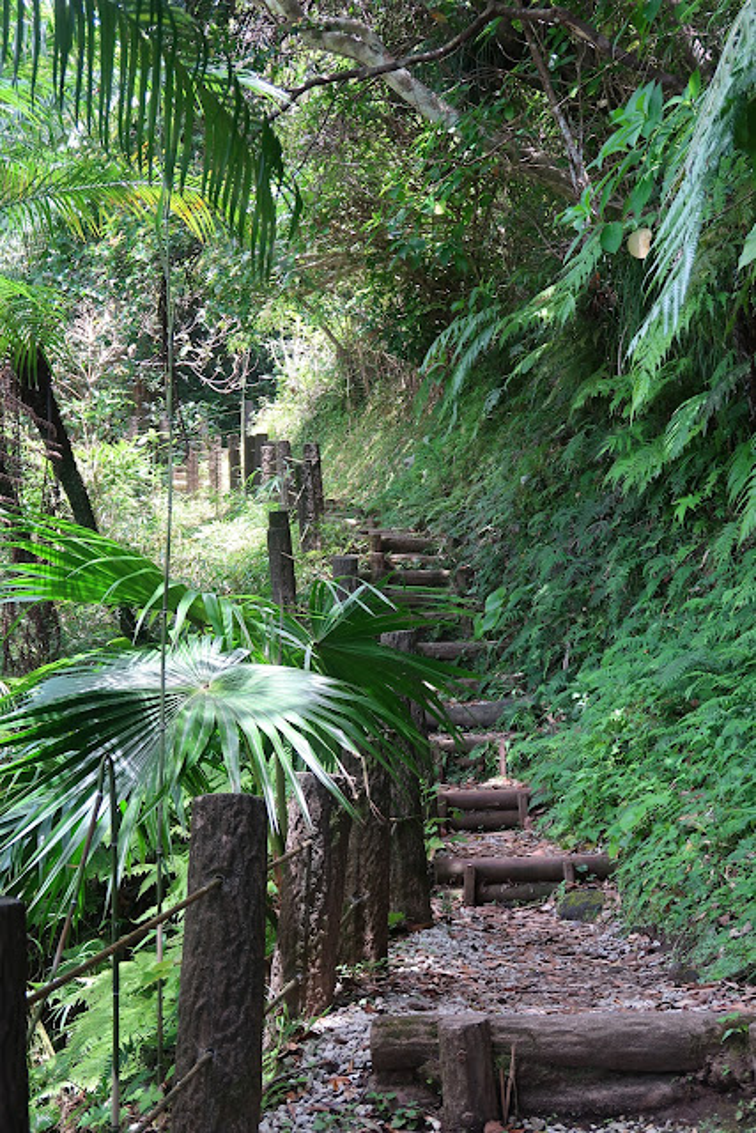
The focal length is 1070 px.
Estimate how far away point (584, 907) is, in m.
5.33
